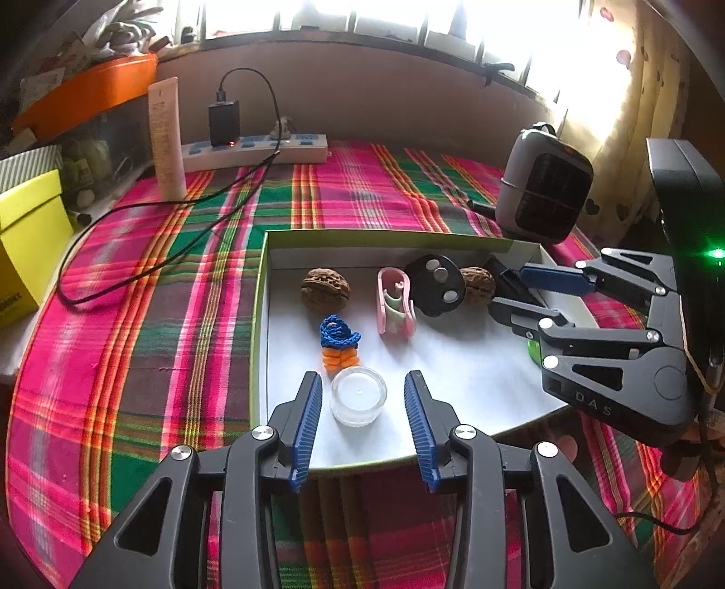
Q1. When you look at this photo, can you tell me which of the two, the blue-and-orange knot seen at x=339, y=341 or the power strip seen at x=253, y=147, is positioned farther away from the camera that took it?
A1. The power strip

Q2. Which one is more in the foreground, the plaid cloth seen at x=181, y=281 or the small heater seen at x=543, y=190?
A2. The plaid cloth

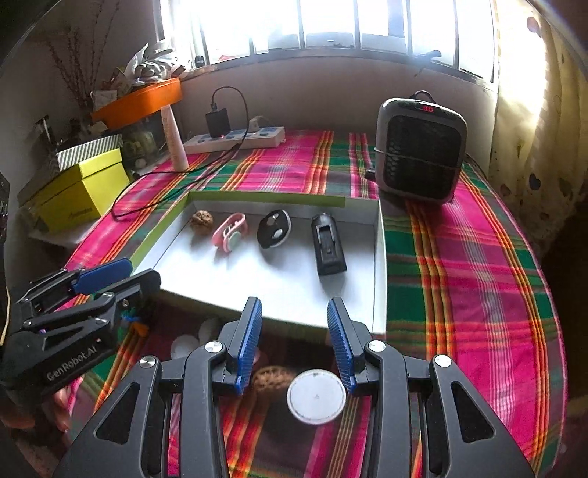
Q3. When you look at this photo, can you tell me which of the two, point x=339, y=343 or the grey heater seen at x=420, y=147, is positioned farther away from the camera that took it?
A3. The grey heater seen at x=420, y=147

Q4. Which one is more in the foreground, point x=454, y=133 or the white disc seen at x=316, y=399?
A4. The white disc seen at x=316, y=399

